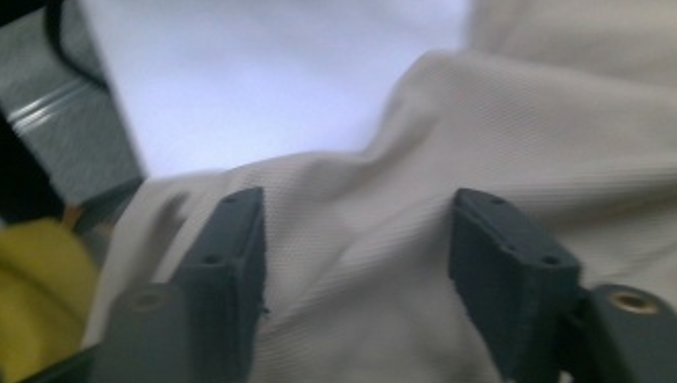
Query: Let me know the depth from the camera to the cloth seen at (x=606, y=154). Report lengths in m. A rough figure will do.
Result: 0.13 m
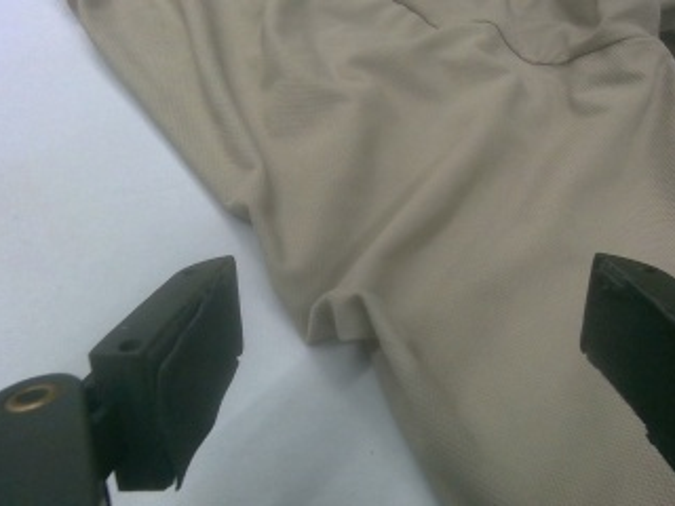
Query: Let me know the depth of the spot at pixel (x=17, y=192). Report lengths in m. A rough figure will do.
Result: 0.17 m
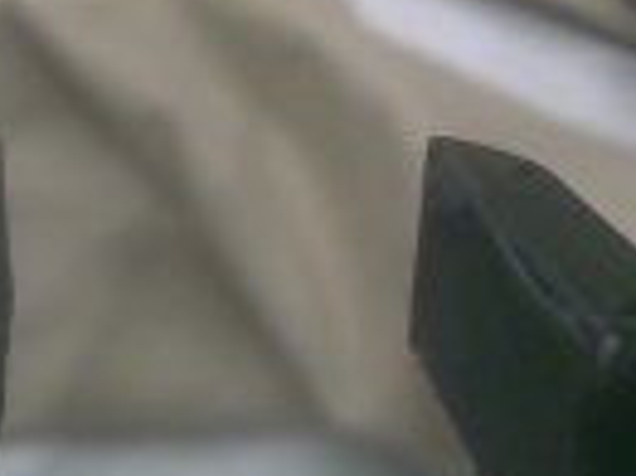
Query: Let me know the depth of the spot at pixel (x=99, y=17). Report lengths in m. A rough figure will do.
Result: 0.15 m
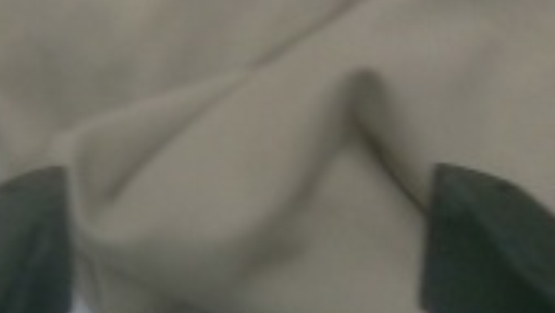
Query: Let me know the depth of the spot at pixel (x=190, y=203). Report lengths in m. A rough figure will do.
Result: 0.13 m
